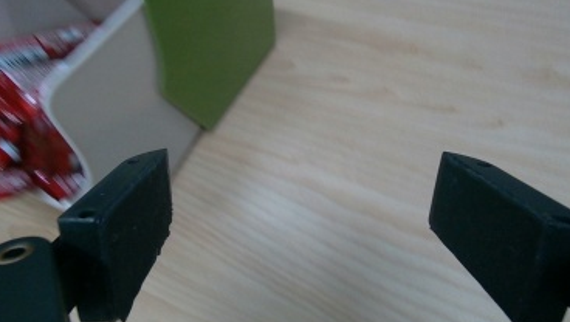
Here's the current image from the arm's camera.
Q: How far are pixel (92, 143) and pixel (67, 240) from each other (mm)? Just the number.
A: 107
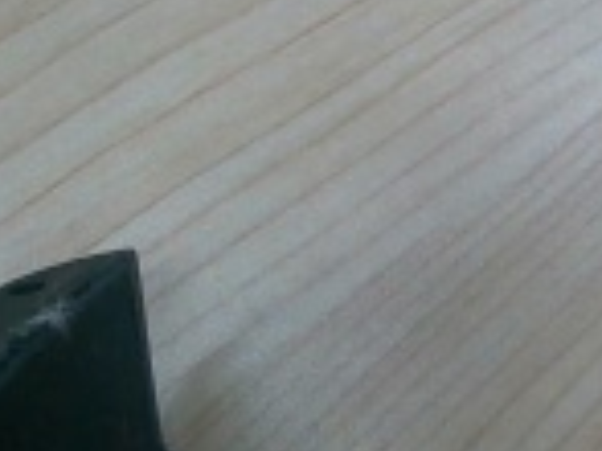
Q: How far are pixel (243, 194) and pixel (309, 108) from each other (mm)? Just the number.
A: 15
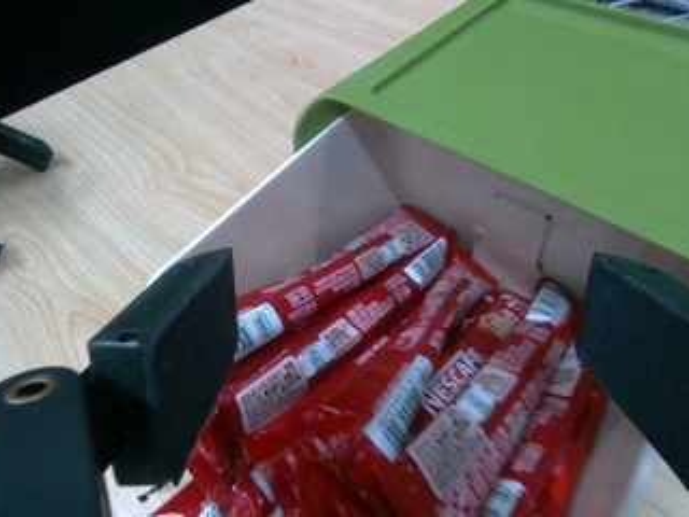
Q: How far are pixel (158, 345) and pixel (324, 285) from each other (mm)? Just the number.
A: 115
